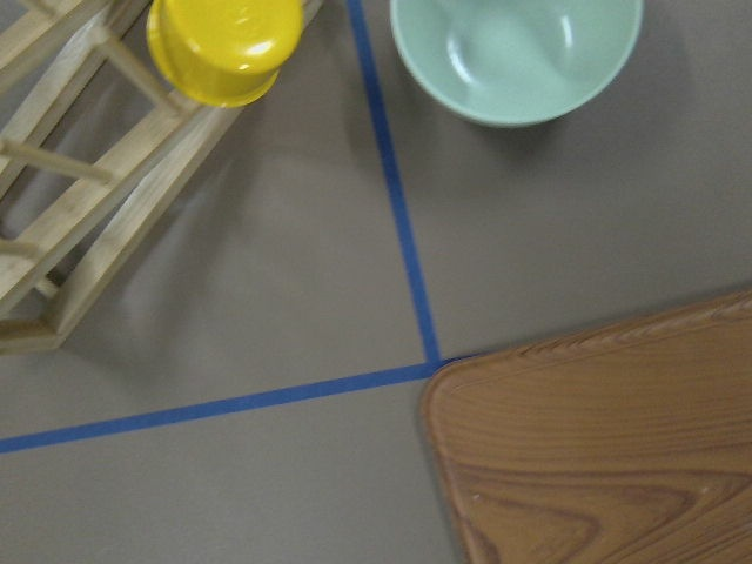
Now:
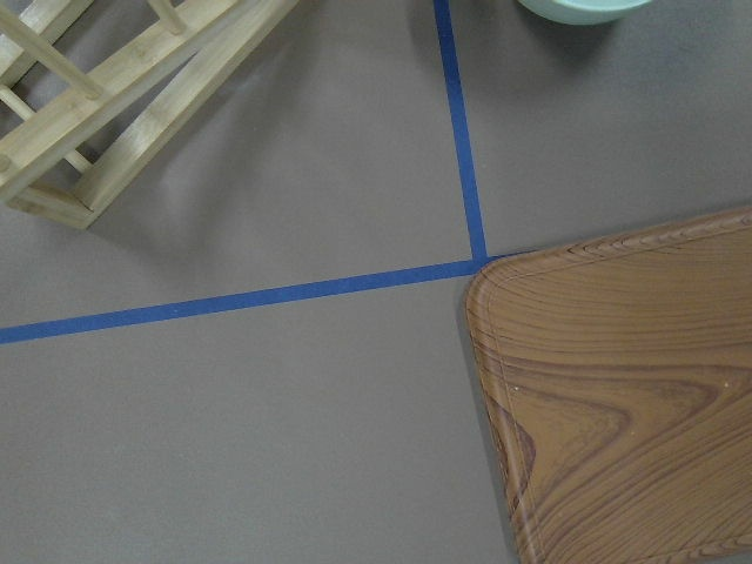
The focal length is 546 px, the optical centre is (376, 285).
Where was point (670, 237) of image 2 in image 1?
[633, 334]
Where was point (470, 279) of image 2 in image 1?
[424, 384]
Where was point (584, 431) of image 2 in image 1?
[548, 542]
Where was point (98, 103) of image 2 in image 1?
[33, 261]
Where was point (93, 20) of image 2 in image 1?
[53, 148]
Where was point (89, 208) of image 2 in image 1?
[57, 332]
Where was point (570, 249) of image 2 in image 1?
[524, 353]
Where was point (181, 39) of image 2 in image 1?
[108, 188]
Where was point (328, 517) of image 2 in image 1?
out of view
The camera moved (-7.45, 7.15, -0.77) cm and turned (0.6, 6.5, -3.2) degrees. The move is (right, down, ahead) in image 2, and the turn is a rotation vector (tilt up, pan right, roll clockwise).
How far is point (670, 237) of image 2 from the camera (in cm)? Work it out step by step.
In image 1: (633, 334)
Lens distortion: small
Without the rotation = (633, 334) rotated by (-0.6, -6.5, 3.2) degrees = (558, 349)
Disparity in x = 558 − 670 = -112 px
Pixels from centre = 558 − 376 = 182 px
Depth = (focal length × move right − pixels from centre × move ahead) ÷ disparity = (546 × (-7.45) − 182 × (-0.77)) ÷ (-112) = (-4067.7 − (-140.14)) ÷ (-112) = -3927.56 ÷ (-112) = 35.1 cm
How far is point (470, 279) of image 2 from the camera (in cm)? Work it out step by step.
In image 1: (424, 384)
Lens distortion: small
Without the rotation = (424, 384) rotated by (-0.6, -6.5, 3.2) degrees = (356, 390)
Disparity in x = 356 − 470 = -114 px
Pixels from centre = 356 − 376 = -20 px
Depth = (focal length × move right − pixels from centre × move ahead) ÷ disparity = (546 × (-7.45) − (-20) × (-0.77)) ÷ (-114) = (-4067.7 − 15.4) ÷ (-114) = -4083.1 ÷ (-114) = 35.8 cm
